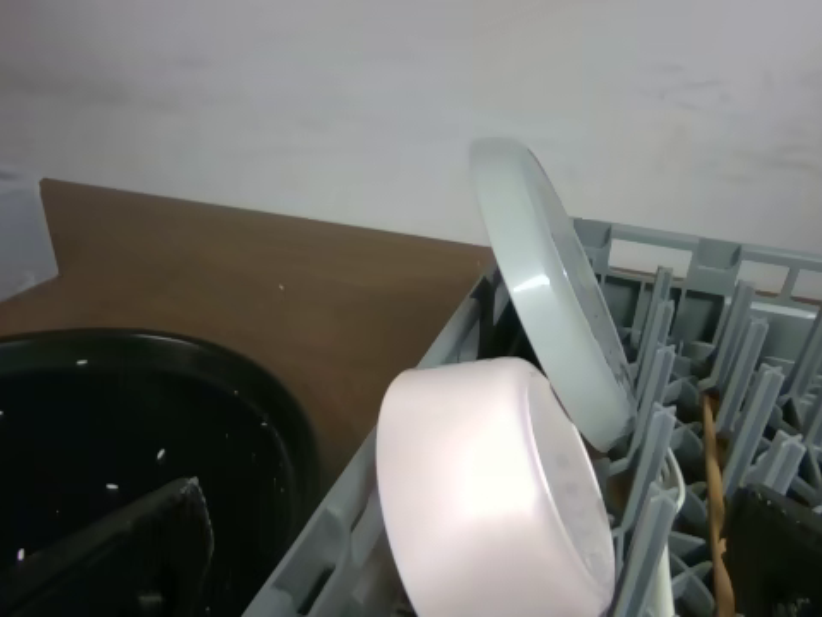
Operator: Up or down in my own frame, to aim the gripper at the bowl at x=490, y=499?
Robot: You'd move down.
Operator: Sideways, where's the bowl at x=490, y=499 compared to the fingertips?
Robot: 0.007 m to the right, approximately.
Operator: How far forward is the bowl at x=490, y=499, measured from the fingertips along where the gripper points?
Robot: 0.062 m ahead.
